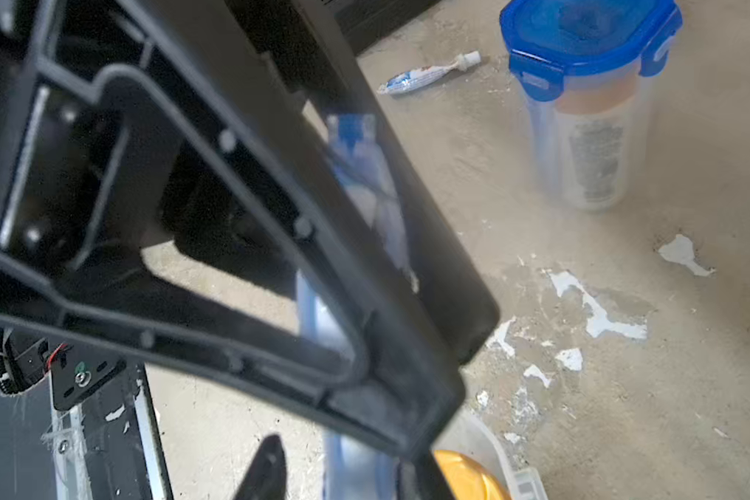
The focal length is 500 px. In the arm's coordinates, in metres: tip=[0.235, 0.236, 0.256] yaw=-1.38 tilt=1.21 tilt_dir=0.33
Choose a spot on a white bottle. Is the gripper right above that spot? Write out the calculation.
White bottle: pixel (592, 153)
Going straight down, the gripper lands at: (338, 460)
Gap right in the picture ≈ 0.104 m
Gap up in the picture ≈ 0.193 m
Picture right, in the arm's axes = (cos(yaw), sin(yaw)) = (cos(-1.38), sin(-1.38)) = (0.190, -0.982)
Picture up, in the arm's axes = (-sin(yaw), cos(yaw)) = (0.982, 0.190)
Move = gap right × picture right + gap up × picture up = 0.104 × (0.190, -0.982) + 0.193 × (0.982, 0.190) = (0.209, -0.065) m
New position = tip + move = (0.235, 0.236) + (0.209, -0.065) = (0.444, 0.171) m
Distance to move = √(0.209² + (-0.065)²) = 0.219 m
Lined up (within 0.02 m)? 0.219 ≥ 0.02, so no
